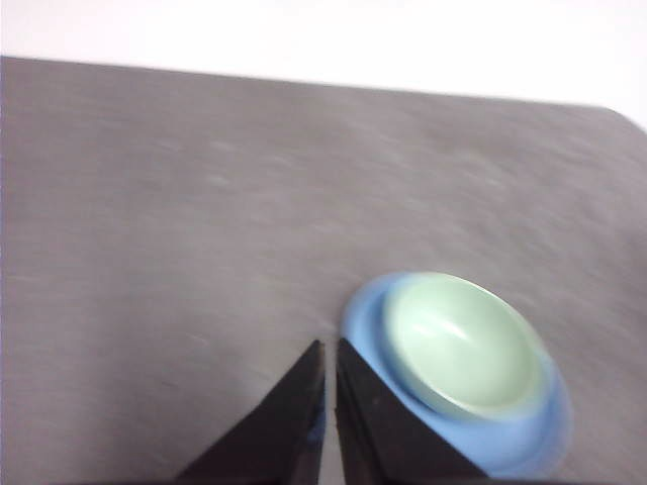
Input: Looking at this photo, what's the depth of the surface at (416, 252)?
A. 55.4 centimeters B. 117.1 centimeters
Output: A. 55.4 centimeters
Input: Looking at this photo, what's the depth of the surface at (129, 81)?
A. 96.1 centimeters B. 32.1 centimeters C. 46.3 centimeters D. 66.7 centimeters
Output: D. 66.7 centimeters
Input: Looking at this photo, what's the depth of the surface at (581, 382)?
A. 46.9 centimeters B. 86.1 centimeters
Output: A. 46.9 centimeters
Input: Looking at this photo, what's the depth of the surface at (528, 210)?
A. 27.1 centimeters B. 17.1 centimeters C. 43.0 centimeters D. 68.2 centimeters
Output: D. 68.2 centimeters
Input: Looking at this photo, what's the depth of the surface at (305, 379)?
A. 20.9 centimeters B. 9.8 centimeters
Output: B. 9.8 centimeters
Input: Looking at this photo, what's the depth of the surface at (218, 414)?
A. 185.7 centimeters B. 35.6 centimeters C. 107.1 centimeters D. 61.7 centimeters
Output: B. 35.6 centimeters
